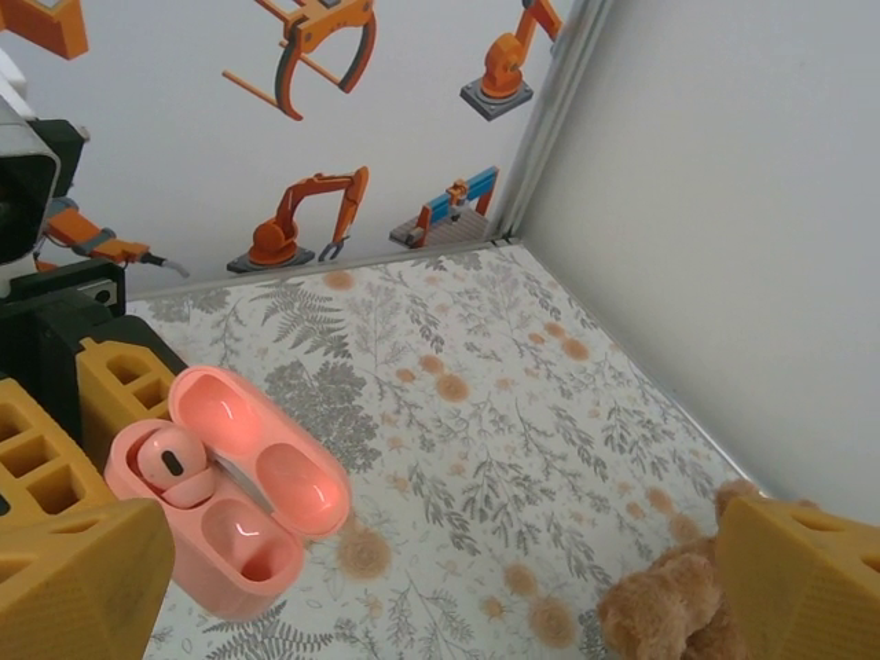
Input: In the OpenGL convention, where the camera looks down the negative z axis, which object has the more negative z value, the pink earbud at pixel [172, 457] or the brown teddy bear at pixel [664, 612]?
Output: the brown teddy bear
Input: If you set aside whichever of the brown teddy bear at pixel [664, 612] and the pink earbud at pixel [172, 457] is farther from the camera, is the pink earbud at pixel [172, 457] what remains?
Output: yes
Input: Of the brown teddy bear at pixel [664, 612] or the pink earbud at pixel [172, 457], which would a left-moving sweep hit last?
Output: the pink earbud
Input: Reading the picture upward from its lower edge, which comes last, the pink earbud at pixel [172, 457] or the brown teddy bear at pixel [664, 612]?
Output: the pink earbud
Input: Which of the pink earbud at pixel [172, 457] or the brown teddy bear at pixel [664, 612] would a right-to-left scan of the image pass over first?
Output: the brown teddy bear
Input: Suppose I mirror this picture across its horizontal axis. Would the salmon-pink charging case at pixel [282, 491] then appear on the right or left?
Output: left
